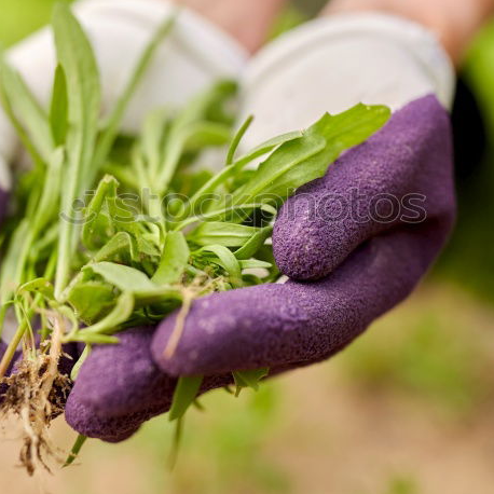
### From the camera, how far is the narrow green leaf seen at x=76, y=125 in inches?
19.9

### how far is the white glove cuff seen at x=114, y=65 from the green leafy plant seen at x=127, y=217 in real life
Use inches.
4.8

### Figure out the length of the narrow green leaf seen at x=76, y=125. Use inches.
4.2

